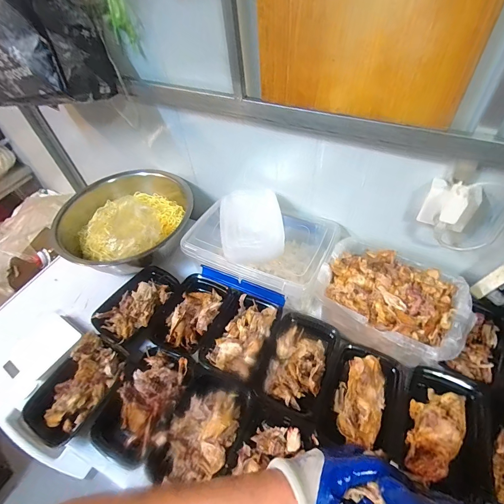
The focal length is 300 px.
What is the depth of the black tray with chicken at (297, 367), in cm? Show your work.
Opposite edges: (319, 320), (280, 414)
Physical size ~ 22.0 cm
Size in the image = sqrt((319 - 280)**2 + (414 - 320)**2) = 102 px
Depth = focal length * physical size / size in the image = 300 * 22.0 / 102 = 64.7 cm
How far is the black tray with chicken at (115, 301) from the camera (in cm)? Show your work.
Opposite edges: (156, 266), (110, 340)
Physical size ~ 22.1 cm
Size in the image = sqrt((156 - 110)**2 + (340 - 266)**2) = 87 px
Depth = focal length * physical size / size in the image = 300 * 22.1 / 87 = 76.2 cm
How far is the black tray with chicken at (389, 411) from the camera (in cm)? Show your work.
Opposite edges: (344, 340), (325, 446)
Physical size ~ 21.3 cm
Size in the image = sqrt((344 - 325)**2 + (446 - 340)**2) = 108 px
Depth = focal length * physical size / size in the image = 300 * 21.3 / 108 = 59.2 cm
